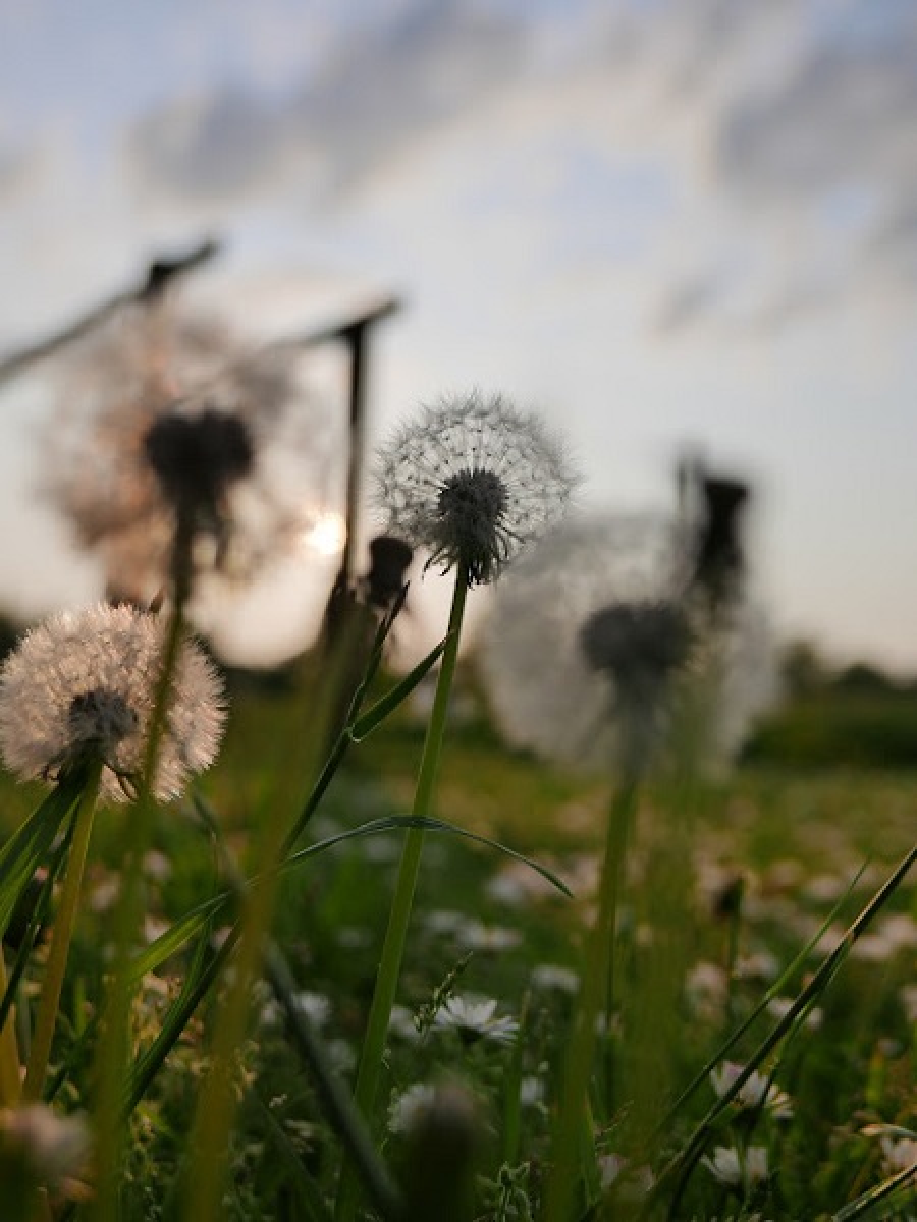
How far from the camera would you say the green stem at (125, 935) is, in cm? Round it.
39 centimeters.
